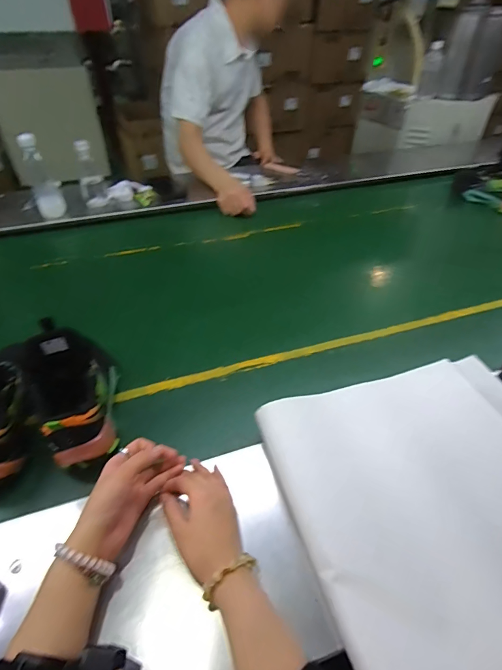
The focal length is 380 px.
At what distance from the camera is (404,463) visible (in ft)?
1.590

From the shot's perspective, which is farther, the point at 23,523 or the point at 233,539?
the point at 23,523

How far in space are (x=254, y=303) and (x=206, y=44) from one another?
2.500ft

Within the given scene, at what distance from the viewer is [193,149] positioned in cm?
109.7

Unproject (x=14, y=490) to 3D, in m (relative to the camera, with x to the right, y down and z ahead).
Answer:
(-0.318, 0.210, 0.506)

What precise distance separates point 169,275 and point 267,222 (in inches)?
13.12

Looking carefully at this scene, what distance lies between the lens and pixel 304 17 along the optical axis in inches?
88.65

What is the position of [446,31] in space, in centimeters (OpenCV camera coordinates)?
(74.5, -115.7, 144.0)

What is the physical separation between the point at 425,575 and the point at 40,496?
1.619ft

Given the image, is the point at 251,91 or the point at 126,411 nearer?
the point at 126,411

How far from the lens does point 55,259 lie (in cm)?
86.9

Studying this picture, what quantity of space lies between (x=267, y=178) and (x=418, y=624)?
3.654ft

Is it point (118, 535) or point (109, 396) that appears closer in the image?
point (118, 535)

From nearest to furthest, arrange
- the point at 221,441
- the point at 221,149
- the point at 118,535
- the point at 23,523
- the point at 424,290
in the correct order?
the point at 118,535
the point at 23,523
the point at 221,441
the point at 424,290
the point at 221,149

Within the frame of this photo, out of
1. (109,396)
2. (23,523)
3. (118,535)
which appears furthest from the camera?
(109,396)

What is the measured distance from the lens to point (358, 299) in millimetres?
1133

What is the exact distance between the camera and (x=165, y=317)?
0.944m

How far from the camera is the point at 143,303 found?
922mm

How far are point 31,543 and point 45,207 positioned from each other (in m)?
0.826

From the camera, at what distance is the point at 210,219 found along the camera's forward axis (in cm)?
101.0

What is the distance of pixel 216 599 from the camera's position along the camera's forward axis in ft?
1.165

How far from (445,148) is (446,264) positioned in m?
0.744

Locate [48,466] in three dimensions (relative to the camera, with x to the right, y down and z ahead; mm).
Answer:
(-281, 183, 522)
